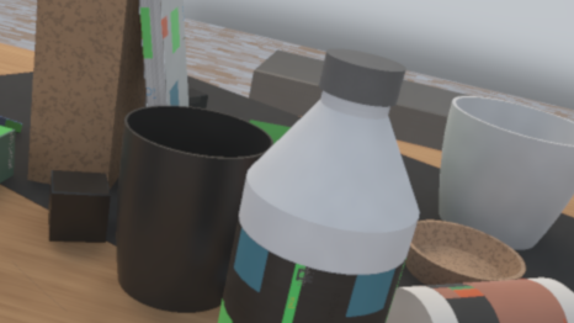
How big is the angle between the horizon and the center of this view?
19°
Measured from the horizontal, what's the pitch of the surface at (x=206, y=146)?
89°
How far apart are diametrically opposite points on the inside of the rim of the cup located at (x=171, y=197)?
8.1 cm
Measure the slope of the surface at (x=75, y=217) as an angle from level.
90°
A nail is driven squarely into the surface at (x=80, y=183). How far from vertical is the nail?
0°
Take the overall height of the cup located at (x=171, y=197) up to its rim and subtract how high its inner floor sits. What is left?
9.6 cm
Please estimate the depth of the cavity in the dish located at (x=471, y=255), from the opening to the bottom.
1.7 cm
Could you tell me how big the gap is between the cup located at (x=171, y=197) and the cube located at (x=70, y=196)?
1.9 cm
